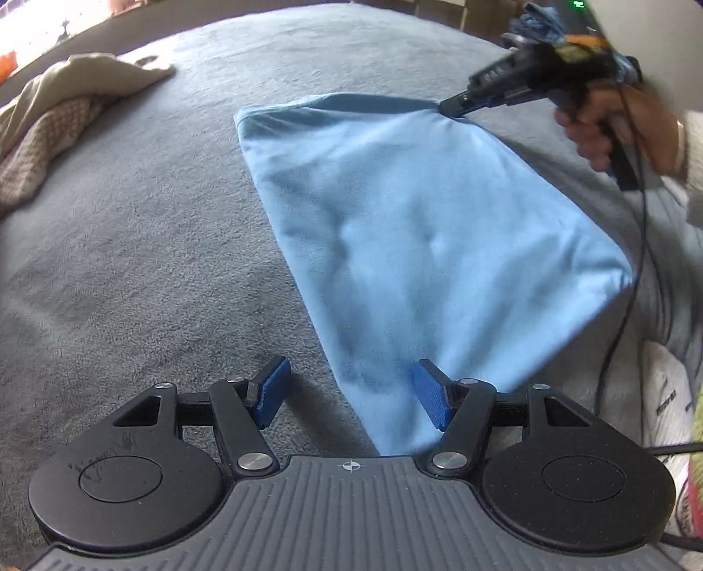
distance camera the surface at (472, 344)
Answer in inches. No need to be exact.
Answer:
7 inches
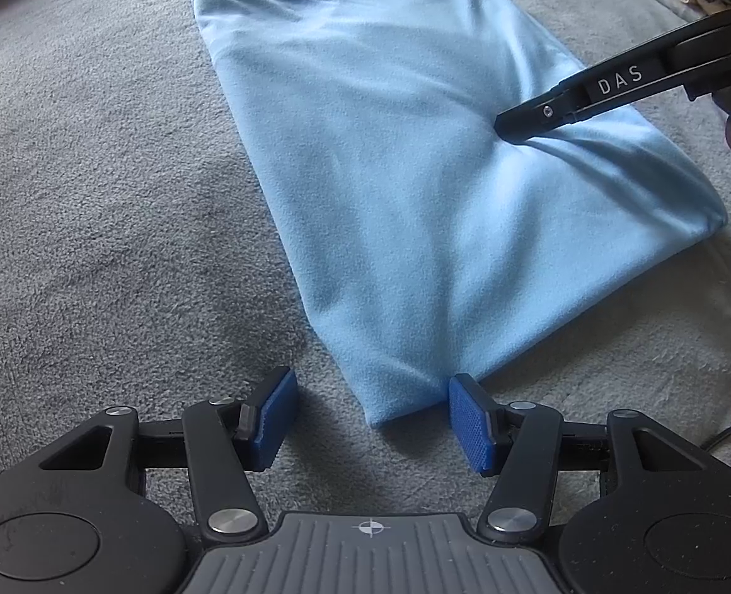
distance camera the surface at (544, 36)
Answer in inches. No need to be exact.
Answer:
11 inches
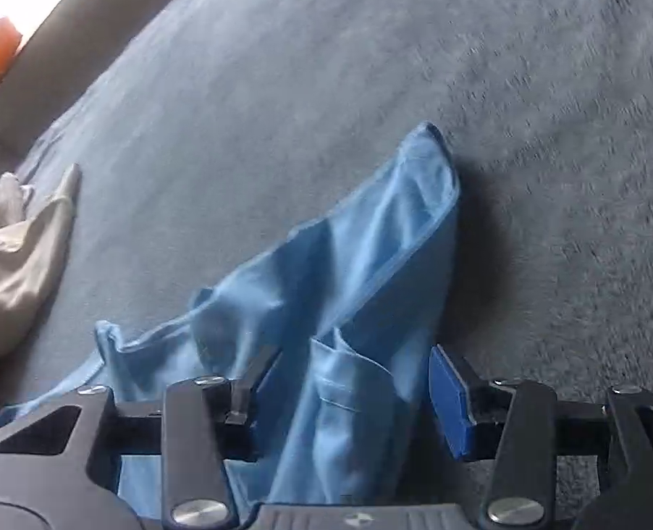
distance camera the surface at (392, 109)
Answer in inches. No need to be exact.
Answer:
11 inches
